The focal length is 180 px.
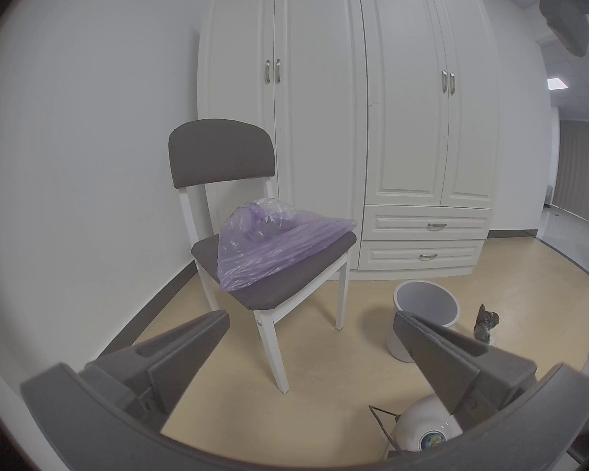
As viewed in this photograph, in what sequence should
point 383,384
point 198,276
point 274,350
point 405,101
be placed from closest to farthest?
1. point 274,350
2. point 383,384
3. point 405,101
4. point 198,276

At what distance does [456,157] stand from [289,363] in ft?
3.741

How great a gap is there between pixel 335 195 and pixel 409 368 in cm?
76.0

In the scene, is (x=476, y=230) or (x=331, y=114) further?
(x=476, y=230)

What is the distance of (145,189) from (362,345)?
116.5 centimetres

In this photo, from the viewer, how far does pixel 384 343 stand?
23.75 inches

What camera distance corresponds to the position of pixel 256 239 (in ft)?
1.563

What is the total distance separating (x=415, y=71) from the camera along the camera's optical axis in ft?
1.619

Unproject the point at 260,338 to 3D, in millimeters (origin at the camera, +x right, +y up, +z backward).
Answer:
(-144, -422, -685)

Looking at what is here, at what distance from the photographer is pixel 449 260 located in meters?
0.830

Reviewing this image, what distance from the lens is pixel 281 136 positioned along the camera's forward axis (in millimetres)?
722

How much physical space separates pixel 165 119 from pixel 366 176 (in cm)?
105.8

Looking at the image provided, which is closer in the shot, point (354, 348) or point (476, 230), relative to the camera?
point (354, 348)

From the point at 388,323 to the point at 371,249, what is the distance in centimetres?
37.0

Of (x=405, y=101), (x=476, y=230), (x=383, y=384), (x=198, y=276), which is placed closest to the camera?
(x=383, y=384)

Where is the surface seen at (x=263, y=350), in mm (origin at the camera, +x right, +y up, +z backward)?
(-126, -443, -638)

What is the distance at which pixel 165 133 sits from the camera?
76.2cm

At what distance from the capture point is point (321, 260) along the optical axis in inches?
16.09

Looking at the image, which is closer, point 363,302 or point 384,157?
point 384,157

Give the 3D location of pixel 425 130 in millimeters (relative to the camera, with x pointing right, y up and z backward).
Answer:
(572, 460, -600)

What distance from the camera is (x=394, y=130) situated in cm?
63.3

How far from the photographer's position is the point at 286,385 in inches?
18.34

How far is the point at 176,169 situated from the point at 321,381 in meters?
0.789
